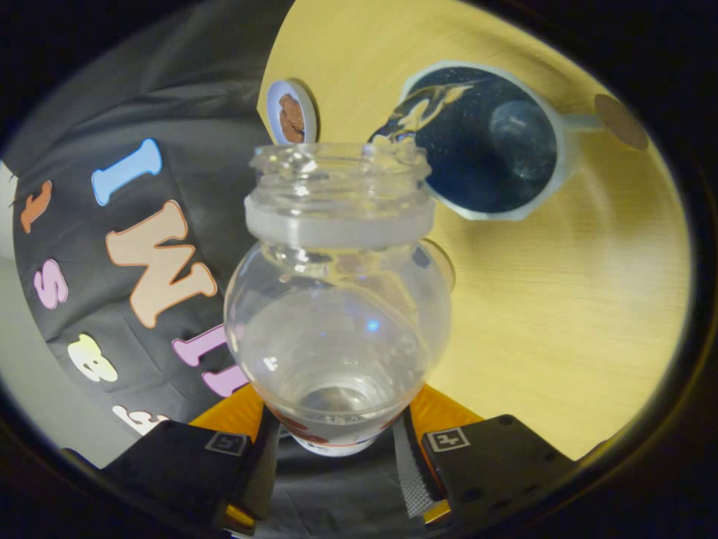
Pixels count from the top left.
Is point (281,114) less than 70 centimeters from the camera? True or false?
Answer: True
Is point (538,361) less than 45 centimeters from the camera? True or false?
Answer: True
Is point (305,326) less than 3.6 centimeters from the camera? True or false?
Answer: False
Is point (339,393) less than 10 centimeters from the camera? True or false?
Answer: True
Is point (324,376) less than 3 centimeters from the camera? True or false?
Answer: False
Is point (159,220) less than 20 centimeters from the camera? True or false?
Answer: False
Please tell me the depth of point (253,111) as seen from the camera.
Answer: 60.3 centimeters
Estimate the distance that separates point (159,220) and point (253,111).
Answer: 51.7 centimeters
